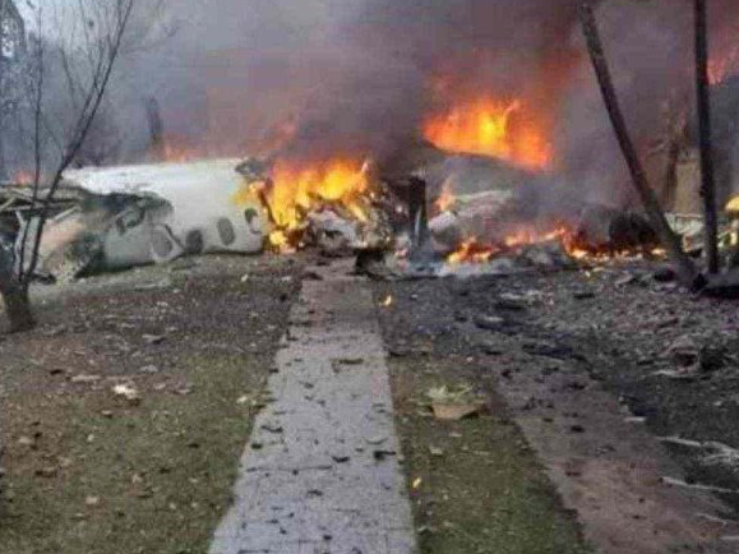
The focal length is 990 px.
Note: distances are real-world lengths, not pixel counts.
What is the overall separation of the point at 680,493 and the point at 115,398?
3805mm

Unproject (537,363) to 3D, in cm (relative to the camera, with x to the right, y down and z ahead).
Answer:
(140, 72, 837)

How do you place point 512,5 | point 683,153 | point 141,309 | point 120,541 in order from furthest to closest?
point 512,5, point 683,153, point 141,309, point 120,541

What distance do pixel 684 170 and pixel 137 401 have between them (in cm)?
1474

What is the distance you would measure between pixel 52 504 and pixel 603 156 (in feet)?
57.7

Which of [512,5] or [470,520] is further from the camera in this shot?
[512,5]

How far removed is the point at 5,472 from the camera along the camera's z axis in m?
5.09

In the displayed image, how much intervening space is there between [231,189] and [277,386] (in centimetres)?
1067

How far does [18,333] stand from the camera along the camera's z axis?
989 centimetres

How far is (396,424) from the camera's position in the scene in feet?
20.2

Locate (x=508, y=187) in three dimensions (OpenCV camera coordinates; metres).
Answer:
(2.71, -1.75, 19.94)

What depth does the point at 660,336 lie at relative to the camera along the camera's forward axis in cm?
932

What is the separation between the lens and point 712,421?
6470 millimetres

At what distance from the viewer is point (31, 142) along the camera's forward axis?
27.9m

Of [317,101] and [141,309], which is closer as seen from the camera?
[141,309]

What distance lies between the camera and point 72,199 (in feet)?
53.5

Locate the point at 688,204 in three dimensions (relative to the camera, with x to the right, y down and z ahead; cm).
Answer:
(583, -130, 1886)

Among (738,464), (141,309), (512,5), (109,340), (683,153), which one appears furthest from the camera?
(512,5)

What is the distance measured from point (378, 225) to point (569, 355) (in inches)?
416

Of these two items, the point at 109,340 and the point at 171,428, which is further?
the point at 109,340

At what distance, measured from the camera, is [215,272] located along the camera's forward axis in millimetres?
14613

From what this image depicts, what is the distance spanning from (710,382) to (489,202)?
11.8 metres

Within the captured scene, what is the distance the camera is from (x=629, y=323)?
396 inches
